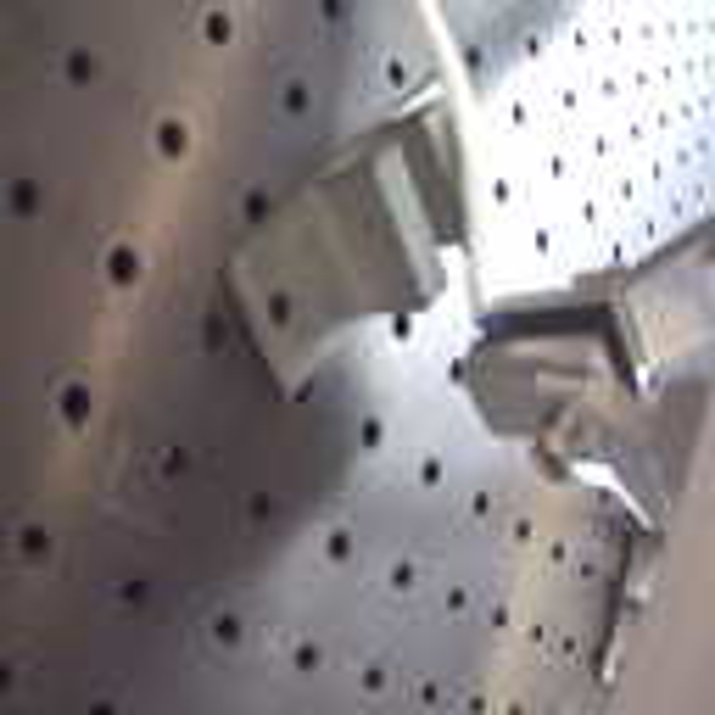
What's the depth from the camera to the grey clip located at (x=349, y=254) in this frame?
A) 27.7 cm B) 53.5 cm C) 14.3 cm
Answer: C
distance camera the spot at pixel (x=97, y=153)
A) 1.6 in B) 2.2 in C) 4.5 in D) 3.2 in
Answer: C
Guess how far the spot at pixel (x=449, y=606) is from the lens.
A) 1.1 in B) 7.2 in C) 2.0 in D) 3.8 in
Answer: B
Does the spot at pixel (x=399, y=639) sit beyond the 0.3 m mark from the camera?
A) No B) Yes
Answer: A
